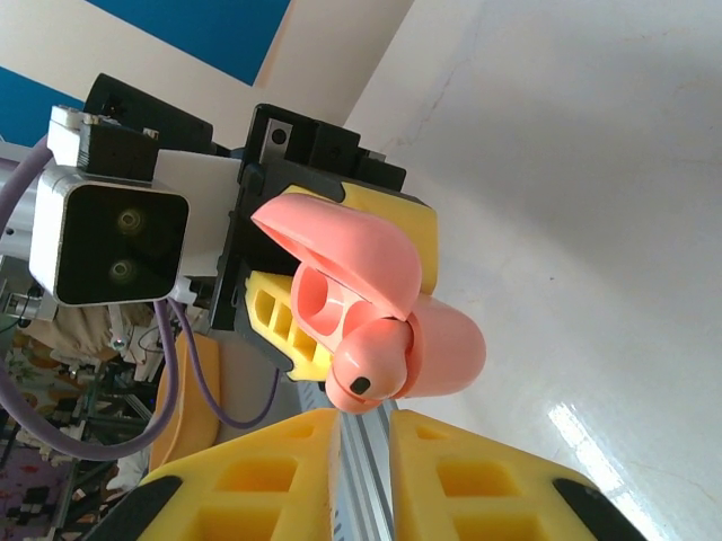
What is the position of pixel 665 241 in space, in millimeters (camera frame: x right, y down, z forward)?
(153, -14, 220)

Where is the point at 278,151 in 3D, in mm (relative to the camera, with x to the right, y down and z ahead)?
(-34, -51, 189)

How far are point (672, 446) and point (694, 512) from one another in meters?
0.03

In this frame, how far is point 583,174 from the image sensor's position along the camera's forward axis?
0.27 metres

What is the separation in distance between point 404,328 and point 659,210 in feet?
0.65

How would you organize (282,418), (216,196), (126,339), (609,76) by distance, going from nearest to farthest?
(216,196) → (609,76) → (282,418) → (126,339)

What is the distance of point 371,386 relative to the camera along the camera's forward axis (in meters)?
0.09

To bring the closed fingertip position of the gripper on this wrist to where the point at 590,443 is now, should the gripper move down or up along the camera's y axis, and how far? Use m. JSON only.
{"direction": "down", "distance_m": 0.054}

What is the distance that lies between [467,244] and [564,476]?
289 millimetres

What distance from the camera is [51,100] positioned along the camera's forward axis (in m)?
0.59

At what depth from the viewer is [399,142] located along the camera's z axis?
1.584 feet

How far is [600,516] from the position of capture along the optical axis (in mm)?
54

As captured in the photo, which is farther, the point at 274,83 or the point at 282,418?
the point at 274,83

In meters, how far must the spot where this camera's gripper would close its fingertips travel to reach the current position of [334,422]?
0.01

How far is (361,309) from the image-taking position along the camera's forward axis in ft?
0.37

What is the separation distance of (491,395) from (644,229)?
131 millimetres

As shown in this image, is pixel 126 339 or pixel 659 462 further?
pixel 126 339

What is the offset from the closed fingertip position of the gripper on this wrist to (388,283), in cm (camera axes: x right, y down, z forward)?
(0.5, -3.1, 0.1)

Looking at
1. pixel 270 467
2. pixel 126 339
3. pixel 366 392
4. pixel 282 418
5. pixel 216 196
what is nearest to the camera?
pixel 270 467

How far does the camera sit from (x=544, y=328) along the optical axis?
26.3 centimetres

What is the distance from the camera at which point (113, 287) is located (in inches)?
6.13

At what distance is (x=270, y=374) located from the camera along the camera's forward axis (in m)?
0.59

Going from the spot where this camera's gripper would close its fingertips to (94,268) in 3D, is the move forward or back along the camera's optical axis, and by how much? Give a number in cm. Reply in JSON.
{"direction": "forward", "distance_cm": 5.4}

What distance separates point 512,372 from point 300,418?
0.22 m

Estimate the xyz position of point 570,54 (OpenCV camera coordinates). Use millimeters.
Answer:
(149, -153, 310)

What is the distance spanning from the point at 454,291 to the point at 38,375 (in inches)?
144.83
